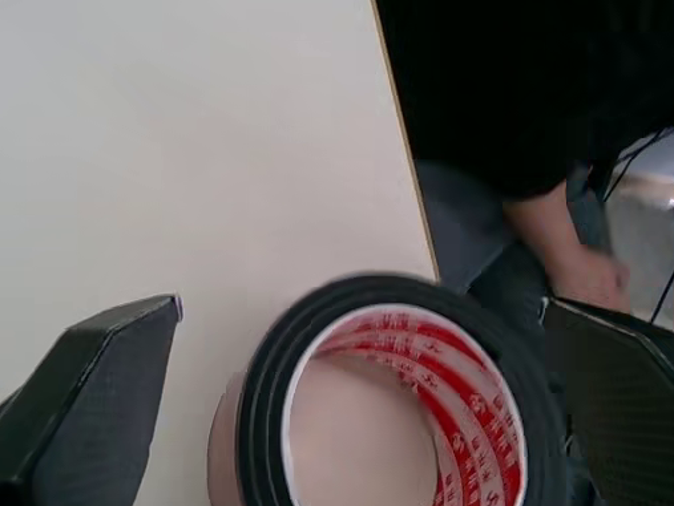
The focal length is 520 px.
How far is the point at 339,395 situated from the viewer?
0.610ft

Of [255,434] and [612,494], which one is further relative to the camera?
[255,434]

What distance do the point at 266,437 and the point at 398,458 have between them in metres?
0.077

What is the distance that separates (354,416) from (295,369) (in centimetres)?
6.0

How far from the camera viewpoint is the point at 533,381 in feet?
0.515

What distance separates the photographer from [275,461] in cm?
12.3

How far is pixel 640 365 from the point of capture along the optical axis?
0.238 ft

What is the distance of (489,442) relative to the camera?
162 mm

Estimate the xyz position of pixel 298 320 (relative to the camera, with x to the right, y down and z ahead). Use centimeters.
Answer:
(-1.0, 1.8, 14.1)

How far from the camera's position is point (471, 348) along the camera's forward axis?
0.159 metres

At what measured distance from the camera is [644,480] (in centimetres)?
7.0

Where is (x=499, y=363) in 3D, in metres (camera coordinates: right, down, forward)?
(0.049, 0.033, 0.157)

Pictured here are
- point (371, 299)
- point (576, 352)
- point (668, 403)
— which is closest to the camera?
point (668, 403)

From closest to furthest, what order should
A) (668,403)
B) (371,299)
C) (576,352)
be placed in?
(668,403) < (576,352) < (371,299)

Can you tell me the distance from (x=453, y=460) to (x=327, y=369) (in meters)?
0.054

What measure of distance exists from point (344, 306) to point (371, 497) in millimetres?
75

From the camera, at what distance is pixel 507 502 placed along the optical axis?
0.146 meters

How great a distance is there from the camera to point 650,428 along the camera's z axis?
6.9cm

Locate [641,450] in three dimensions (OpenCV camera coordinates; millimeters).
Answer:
(42, 27, 71)

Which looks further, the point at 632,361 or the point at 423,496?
the point at 423,496

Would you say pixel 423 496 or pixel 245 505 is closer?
pixel 245 505

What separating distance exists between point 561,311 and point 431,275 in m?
0.124
